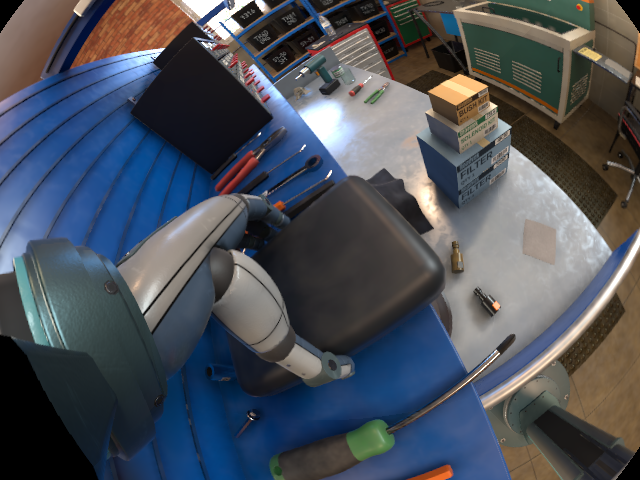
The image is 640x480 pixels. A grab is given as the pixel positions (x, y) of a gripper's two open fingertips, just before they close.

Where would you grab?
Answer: [[477, 309], [493, 293]]

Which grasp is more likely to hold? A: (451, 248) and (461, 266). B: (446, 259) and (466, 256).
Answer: B

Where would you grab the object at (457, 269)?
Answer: [[446, 259], [467, 256]]

